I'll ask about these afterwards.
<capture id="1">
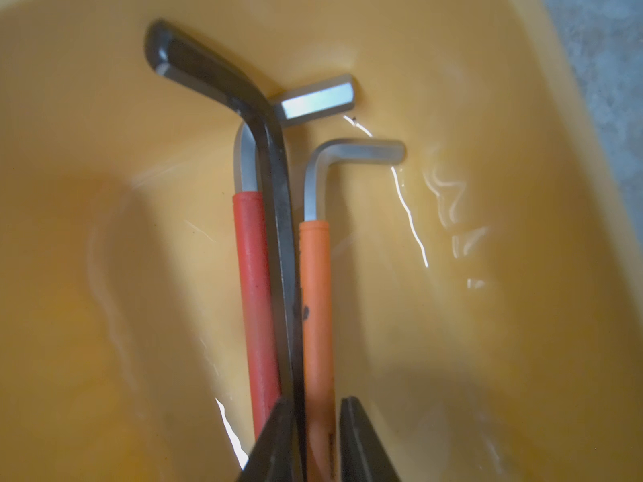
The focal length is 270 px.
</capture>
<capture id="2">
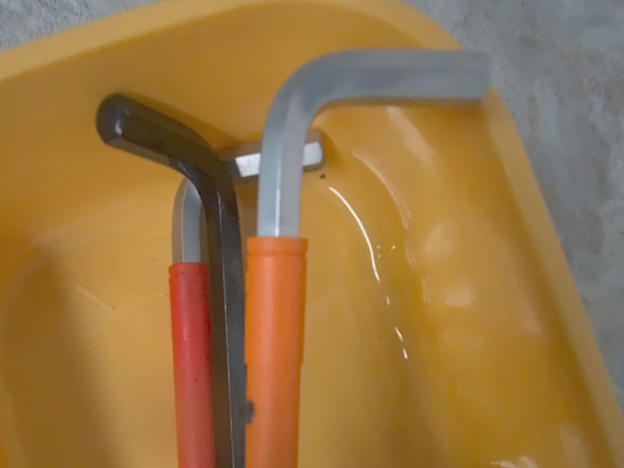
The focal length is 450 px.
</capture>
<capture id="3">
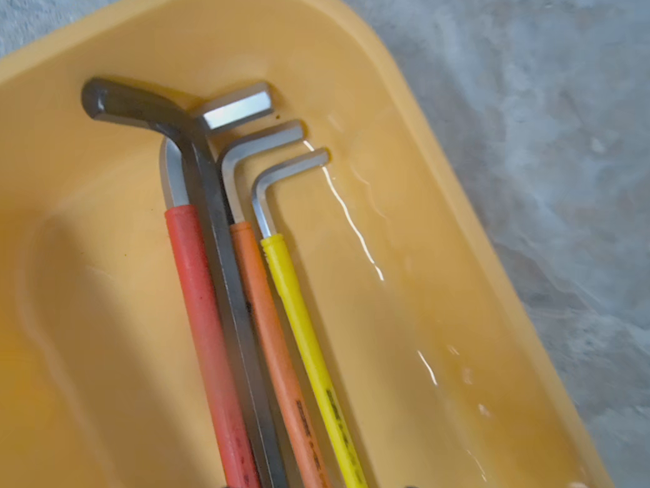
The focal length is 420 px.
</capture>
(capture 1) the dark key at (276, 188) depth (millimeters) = 97
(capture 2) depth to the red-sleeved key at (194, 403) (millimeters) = 134
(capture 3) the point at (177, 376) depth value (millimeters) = 172
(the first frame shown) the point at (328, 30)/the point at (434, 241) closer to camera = point at (328, 30)
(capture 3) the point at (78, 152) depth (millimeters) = 156
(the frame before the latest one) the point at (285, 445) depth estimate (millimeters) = 75
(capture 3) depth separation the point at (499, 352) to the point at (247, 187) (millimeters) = 43
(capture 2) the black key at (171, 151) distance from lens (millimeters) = 123
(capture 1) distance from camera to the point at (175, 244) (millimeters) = 118
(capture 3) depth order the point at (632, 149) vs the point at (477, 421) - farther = point at (632, 149)
